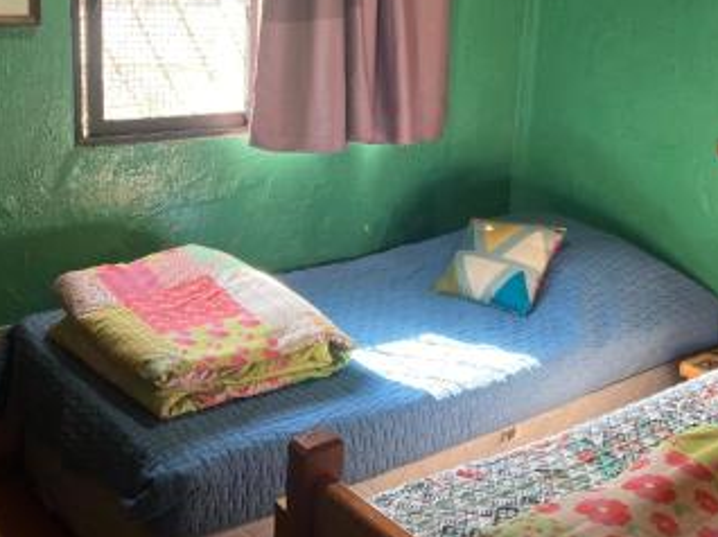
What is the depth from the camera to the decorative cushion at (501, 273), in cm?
288.3
